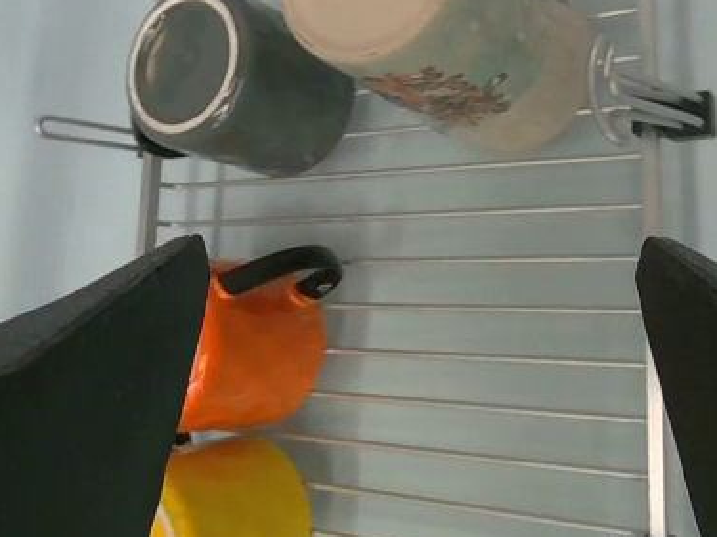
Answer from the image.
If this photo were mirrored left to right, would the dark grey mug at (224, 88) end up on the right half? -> Yes
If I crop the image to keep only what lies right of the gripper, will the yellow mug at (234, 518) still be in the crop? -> No
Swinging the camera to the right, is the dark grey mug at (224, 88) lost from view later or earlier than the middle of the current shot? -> Earlier
